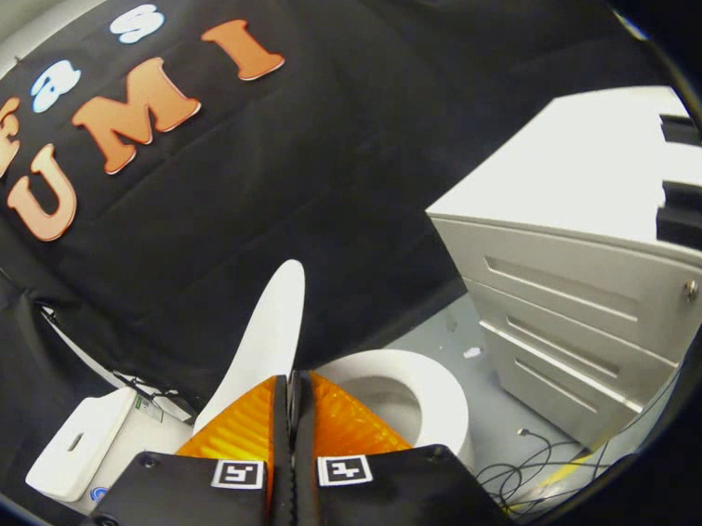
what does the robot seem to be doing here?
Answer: it seems to be doing something at the toilet with its gripper, but the exact task isn't clear.
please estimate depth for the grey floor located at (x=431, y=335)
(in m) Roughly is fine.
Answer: 1.00 m
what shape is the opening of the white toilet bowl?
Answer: it's a rounded oval.
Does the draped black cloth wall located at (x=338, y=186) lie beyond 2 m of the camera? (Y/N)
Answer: N
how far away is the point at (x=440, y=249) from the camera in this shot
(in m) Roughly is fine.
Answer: 1.12 m
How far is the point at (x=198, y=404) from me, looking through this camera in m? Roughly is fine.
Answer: 1.17 m
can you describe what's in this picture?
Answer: a tilted fisheye view shows a gripper with orange fingers in front of a white toilet with its lid up, with a white drawer cabinet to the right and a black cloth backdrop with letters on it.
